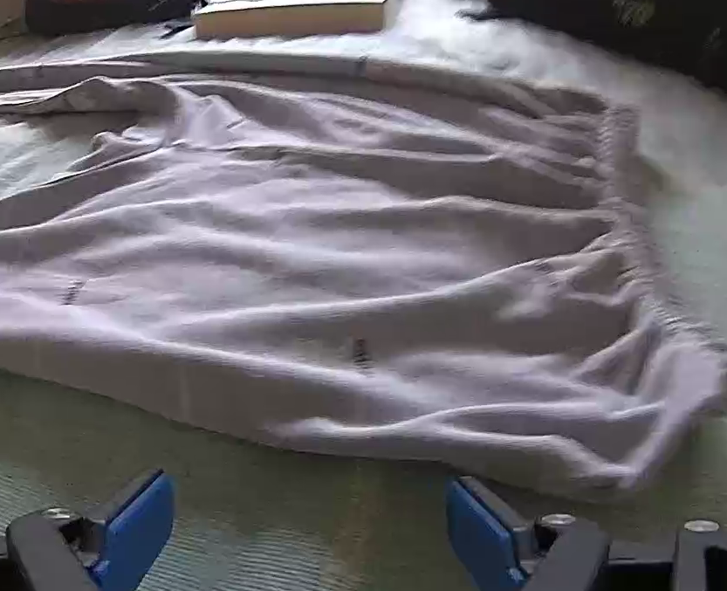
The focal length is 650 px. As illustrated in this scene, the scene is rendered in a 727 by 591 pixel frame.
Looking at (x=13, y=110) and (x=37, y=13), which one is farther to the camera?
(x=37, y=13)

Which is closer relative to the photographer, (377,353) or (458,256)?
(377,353)

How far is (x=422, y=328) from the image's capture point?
0.716ft

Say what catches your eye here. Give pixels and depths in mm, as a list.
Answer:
- gathered waistband (627, 189): 295 mm

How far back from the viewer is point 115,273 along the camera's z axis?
240 mm

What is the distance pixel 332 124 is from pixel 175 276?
140 millimetres

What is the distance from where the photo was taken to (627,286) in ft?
0.741

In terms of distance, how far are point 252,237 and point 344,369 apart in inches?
3.16

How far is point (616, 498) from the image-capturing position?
161 mm

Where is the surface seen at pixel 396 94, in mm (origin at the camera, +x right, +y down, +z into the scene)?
(20, -118, 371)

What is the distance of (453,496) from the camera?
124mm

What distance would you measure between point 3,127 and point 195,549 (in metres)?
0.362

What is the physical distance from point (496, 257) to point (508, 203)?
0.111 feet

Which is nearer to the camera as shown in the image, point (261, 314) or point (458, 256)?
point (261, 314)

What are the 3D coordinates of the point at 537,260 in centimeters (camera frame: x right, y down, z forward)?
(6.7, -1.4, 24.4)

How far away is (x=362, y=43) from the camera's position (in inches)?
19.79

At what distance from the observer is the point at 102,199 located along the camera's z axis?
0.285 metres

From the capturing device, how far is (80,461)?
0.580 feet
